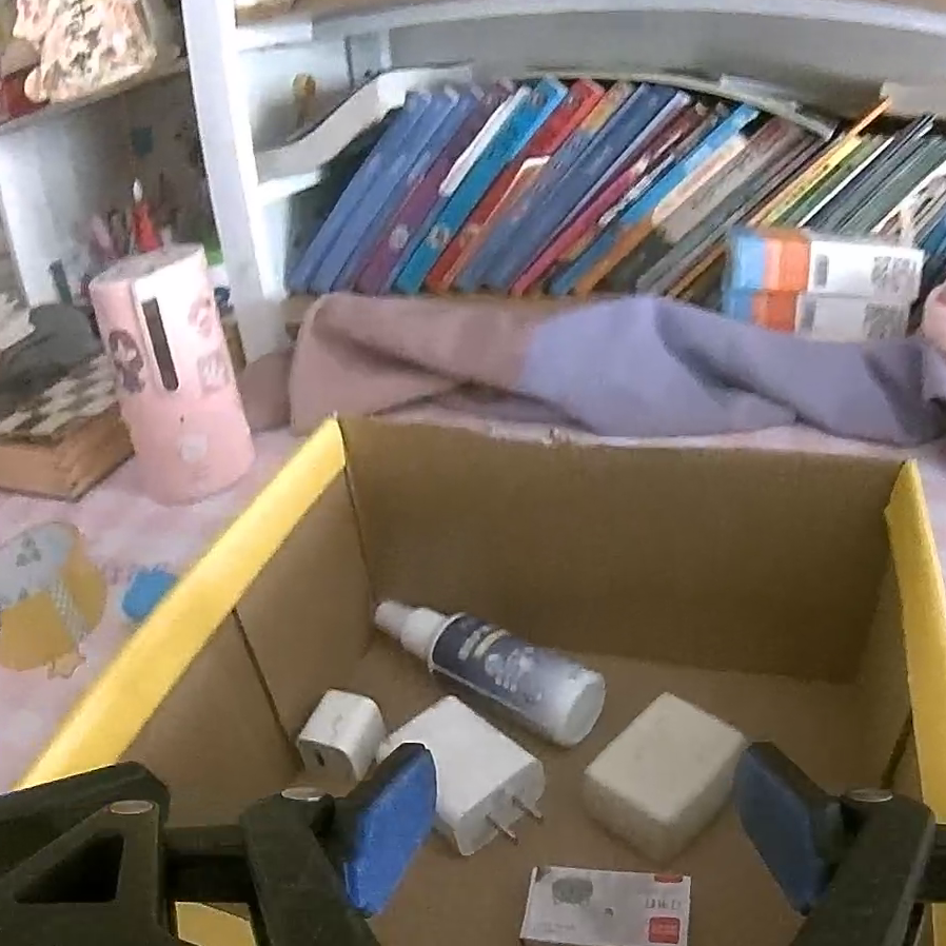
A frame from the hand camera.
If the image were rotated by 180 degrees, would the yellow tape roll lie to the right or left of the small white-and-red card packet seen at (607,911)? Right
If the pale block seen at (663,788) slid steadily leftward across the picture while the yellow tape roll stayed put, would their side-to-side gap shrink at first? Yes
In the horizontal range covered by the spray bottle seen at (505,672) and the small white plug cube seen at (341,730), is the small white plug cube seen at (341,730) at the left or right end? Left
After a horizontal mirror of the image, is the pale block seen at (663,788) found to the right or left of the small white plug cube seen at (341,730)? Left
